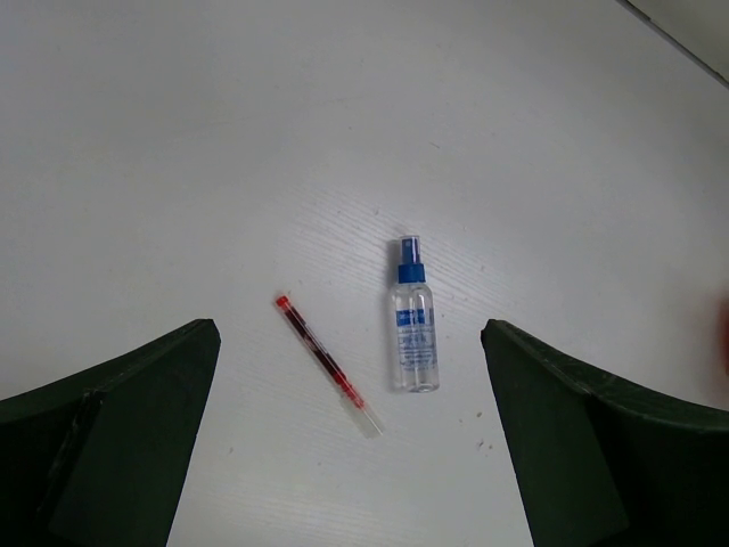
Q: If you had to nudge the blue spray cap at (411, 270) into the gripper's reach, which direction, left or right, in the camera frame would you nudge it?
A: Left.
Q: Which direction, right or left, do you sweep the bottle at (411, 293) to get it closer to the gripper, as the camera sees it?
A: Left.
